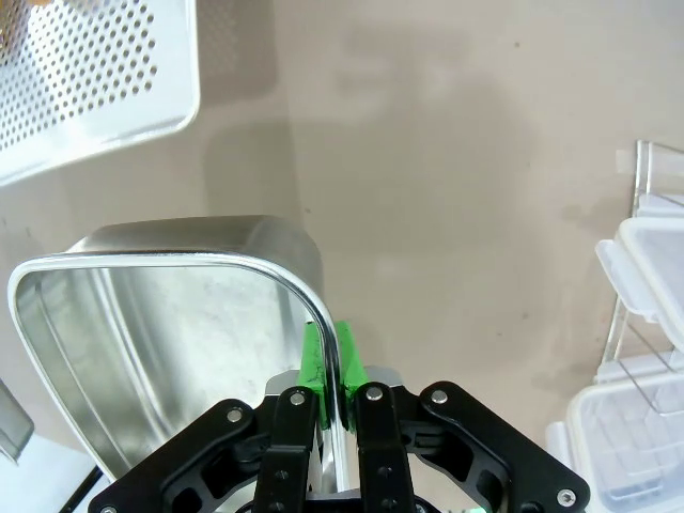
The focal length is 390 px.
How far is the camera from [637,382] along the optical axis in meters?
0.28

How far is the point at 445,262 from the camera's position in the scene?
11.52 inches

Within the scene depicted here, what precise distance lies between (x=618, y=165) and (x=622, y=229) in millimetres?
60

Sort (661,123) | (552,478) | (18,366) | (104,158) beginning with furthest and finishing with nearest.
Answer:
(18,366) > (104,158) > (661,123) > (552,478)

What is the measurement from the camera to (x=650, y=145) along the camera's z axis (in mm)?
224

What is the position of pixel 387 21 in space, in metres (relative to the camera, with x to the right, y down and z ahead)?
(0.031, -0.167, 0.231)

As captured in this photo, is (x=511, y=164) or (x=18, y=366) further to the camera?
(x=18, y=366)

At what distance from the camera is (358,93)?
255mm

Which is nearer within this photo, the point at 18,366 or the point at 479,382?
the point at 479,382

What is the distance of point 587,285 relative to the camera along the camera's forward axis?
0.28 meters

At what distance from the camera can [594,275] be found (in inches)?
10.75

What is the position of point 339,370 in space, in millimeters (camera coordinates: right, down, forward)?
(-1, 35, 124)

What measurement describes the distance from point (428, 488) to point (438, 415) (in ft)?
1.28

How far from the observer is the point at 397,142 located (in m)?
0.26

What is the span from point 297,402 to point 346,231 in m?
0.20

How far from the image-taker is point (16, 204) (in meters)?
0.35

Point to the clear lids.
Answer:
(653, 281)

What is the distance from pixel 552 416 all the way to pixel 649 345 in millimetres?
122
